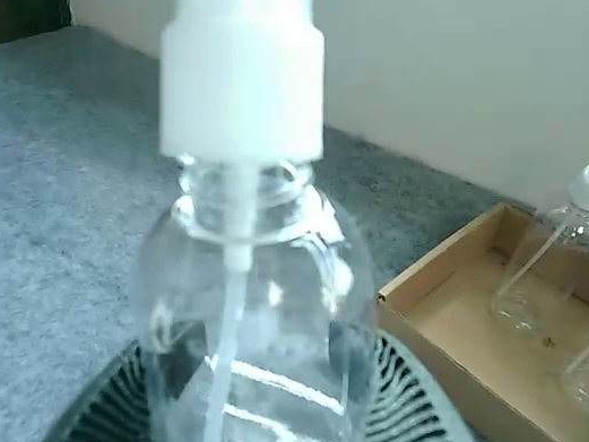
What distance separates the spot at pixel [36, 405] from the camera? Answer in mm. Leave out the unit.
277
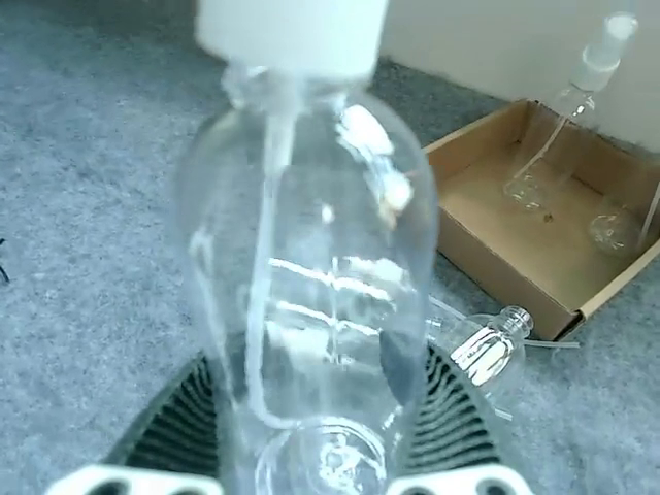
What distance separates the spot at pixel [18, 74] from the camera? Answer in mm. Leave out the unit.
457
